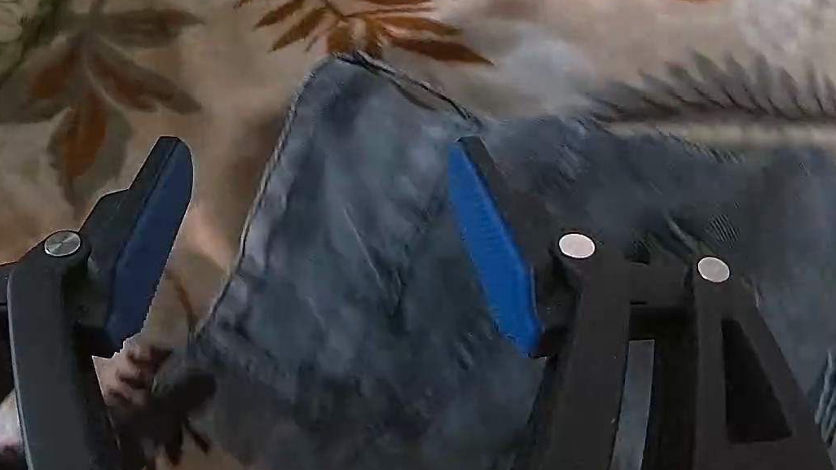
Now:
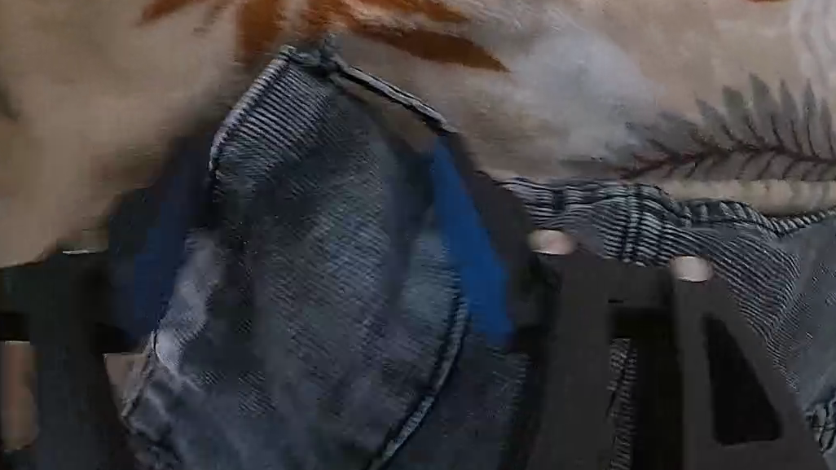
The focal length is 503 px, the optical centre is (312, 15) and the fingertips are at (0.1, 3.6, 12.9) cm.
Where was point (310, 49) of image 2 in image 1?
[350, 51]
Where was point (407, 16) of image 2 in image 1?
[421, 33]
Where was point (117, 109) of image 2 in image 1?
[260, 95]
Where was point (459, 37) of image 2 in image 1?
[454, 43]
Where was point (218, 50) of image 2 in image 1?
[316, 58]
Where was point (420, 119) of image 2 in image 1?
[431, 94]
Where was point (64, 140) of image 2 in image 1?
[227, 115]
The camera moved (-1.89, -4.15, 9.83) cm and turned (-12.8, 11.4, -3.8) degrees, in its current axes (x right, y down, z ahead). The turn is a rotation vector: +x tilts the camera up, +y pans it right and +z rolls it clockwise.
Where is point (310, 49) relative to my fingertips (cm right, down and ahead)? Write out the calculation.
Same point in image 1: (350, 51)
Lens distortion: small
With the camera's turn undone = (350, 51) rotated by (12.8, -11.4, 3.8) degrees = (250, -63)
Shift in y = -63 − 49 = -112 px
Pixels from centre = -63 − 15 = -78 px
Depth = (focal length × move down − pixels from centre × move ahead) / shift = (503 × (-4.15) − (-78) × 9.83) / (-112) = (-2087.45 − (-766.74)) / (-112) = -1320.71 / (-112) = 11.8 cm
Right of the camera = (x − centre x) × depth / focal length = (310 − 312) × 11.8 / 503 = 0.0 cm
Down from the camera = (y − centre y) × depth / focal length = (49 − 15) × 11.8 / 503 = 0.8 cm
Offset = (right, down, depth) − fingertips = (0.0, 0.8, 11.8) − (0.1, 3.6, 12.9) = (-0.1, -2.8, -1.1) cm
If I closed now, would that point be between the fingertips? no
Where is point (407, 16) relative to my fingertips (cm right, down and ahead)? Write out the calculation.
Same point in image 1: (421, 33)
Lens distortion: small
With the camera's turn undone = (421, 33) rotated by (12.8, -11.4, 3.8) degrees = (322, -76)
Shift in y = -76 − 16 = -92 px
Pixels from centre = -76 − 15 = -91 px
Depth = (focal length × move down − pixels from centre × move ahead) / shift = (503 × (-4.15) − (-91) × 9.83) / (-92) = (-2087.45 − (-894.53)) / (-92) = -1192.92 / (-92) = 13.0 cm
Right of the camera = (x − centre x) × depth / focal length = (407 − 312) × 13.0 / 503 = 2.5 cm
Down from the camera = (y − centre y) × depth / focal length = (16 − 15) × 13.0 / 503 = 0.0 cm
Offset = (right, down, depth) − fingertips = (2.5, 0.0, 13.0) − (0.1, 3.6, 12.9) = (2.4, -3.6, 0.1) cm
If I closed now, would that point be between the fingertips? no
